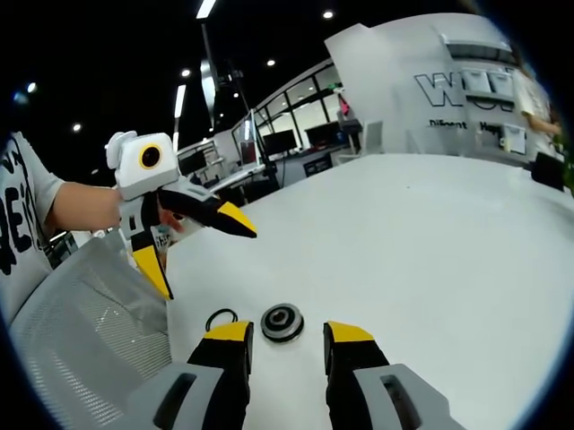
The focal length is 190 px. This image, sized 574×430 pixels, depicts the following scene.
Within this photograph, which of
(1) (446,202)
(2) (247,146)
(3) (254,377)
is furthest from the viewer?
(2) (247,146)

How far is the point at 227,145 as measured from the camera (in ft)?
14.524

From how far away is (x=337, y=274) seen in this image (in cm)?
23.5

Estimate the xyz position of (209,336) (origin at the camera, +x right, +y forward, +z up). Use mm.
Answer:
(-42, 82, -56)

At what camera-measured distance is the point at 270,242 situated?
1.211ft

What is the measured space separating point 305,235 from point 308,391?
0.272 meters

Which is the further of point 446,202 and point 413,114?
point 413,114

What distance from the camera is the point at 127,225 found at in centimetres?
13.5

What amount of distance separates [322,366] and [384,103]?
260.9cm

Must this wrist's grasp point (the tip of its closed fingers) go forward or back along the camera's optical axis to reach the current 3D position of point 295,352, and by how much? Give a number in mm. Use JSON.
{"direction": "forward", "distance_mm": 26}

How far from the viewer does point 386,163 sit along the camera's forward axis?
2.412ft

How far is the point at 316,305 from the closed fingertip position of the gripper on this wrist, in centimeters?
8.1

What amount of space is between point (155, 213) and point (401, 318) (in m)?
0.303

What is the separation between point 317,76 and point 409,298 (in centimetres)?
397.2

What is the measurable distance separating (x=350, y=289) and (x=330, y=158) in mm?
2206

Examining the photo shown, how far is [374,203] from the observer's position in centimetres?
39.4

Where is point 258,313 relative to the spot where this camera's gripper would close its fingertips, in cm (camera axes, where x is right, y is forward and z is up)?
(-4.0, 8.3, -3.9)

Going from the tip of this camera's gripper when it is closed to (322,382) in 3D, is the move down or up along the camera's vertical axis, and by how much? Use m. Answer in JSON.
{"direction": "down", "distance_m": 0.064}

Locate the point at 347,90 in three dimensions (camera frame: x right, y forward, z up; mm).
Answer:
(805, 2007, 1913)

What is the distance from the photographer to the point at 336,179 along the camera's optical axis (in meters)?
0.683

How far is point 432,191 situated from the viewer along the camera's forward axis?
36.7 cm

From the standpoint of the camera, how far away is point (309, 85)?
297.5cm

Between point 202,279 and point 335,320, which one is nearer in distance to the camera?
point 335,320

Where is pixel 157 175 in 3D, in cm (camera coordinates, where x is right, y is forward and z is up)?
(-14.7, 16.9, 6.0)

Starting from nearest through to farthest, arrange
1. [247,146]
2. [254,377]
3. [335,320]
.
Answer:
[254,377]
[335,320]
[247,146]

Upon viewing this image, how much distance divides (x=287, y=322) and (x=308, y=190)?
1.724ft

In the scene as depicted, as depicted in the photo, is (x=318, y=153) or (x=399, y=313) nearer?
(x=399, y=313)
